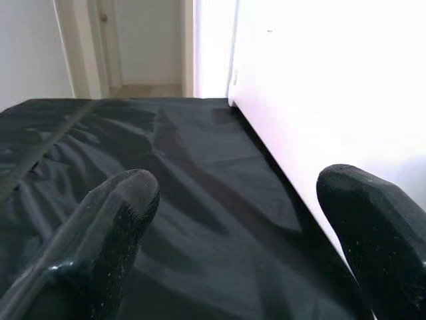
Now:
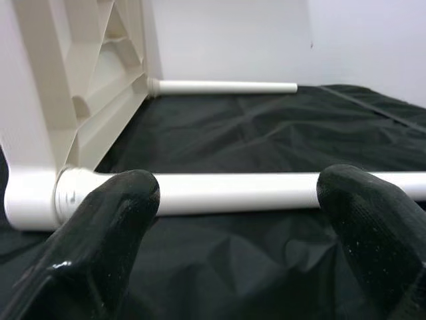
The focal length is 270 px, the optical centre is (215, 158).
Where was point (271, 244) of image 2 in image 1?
out of view
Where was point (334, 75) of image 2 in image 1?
out of view
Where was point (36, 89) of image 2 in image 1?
out of view
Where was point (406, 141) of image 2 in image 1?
out of view
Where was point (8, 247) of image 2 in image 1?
out of view
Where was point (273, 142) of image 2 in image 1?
out of view
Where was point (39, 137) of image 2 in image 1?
out of view
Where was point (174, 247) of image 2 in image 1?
out of view
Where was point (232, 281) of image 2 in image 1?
out of view
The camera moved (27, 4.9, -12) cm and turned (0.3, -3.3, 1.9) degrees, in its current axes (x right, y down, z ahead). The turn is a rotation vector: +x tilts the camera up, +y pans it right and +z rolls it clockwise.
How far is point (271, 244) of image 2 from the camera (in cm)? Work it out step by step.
Match in image 1: out of view, so can't triangulate
Depth ≈ 22.9 cm
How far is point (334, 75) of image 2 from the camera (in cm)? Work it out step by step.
Match in image 1: out of view, so can't triangulate
Depth ≈ 83.1 cm
